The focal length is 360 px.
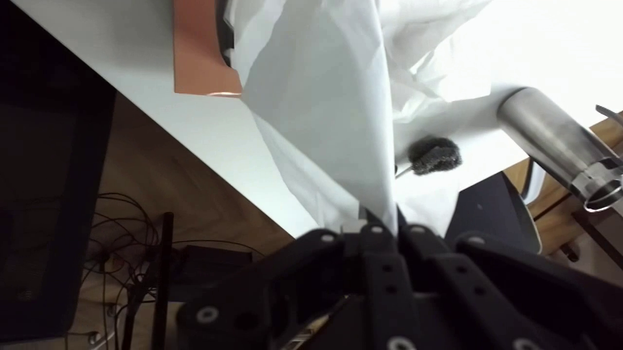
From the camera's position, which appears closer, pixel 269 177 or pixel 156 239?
pixel 269 177

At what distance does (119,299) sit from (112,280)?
183mm

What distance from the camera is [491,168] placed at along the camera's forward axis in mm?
810

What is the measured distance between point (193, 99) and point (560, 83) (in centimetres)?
65.6

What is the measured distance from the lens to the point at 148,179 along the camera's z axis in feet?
4.95

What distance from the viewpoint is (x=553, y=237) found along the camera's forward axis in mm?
3209

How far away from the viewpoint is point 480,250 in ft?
0.38

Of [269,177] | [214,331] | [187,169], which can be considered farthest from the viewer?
[187,169]

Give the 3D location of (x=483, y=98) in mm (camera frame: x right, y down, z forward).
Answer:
(311, -143, 654)

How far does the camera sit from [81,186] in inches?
20.65

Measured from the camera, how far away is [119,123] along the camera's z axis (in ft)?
4.22

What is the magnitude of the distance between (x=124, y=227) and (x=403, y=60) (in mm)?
1603

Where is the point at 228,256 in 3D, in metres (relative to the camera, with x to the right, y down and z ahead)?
(-0.465, 0.438, 1.943)

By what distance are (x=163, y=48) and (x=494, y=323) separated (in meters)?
0.50

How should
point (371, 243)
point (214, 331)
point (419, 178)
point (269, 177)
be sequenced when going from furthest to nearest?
point (419, 178) → point (269, 177) → point (371, 243) → point (214, 331)

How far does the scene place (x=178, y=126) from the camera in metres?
0.55

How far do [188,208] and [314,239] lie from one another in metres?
1.68

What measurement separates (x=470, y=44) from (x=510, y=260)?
0.47 meters

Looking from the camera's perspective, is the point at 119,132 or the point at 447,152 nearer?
the point at 447,152

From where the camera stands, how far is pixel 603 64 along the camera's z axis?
2.157ft

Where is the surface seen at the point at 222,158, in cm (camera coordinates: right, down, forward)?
(-15.8, -3.1, 61.8)

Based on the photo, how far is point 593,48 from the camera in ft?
2.06

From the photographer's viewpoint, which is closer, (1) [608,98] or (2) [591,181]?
(2) [591,181]
